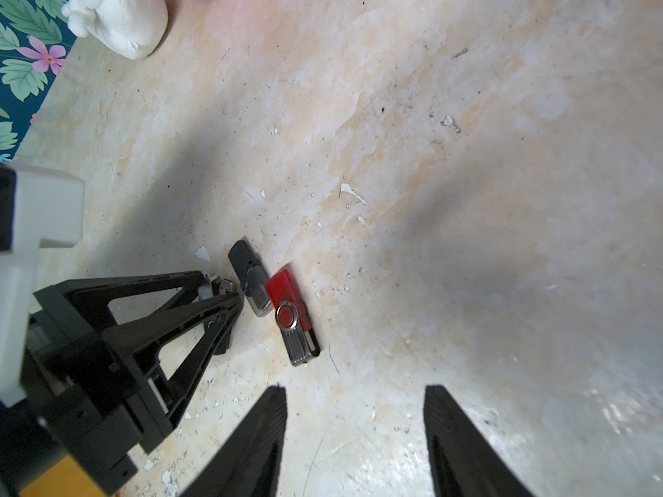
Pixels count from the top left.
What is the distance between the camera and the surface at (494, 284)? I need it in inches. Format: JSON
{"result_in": 5.0}
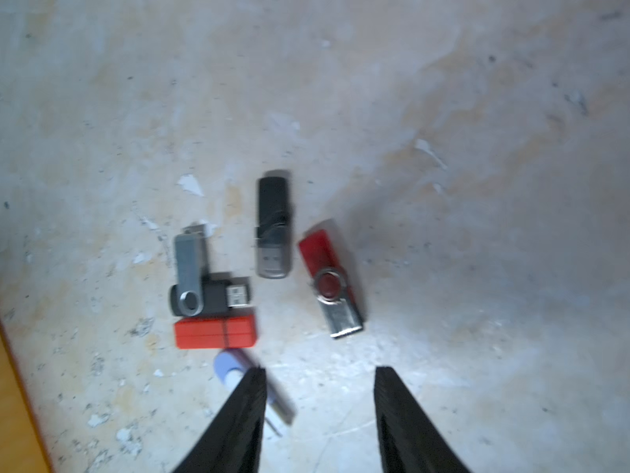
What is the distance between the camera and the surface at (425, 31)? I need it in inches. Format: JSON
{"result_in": 5.3}
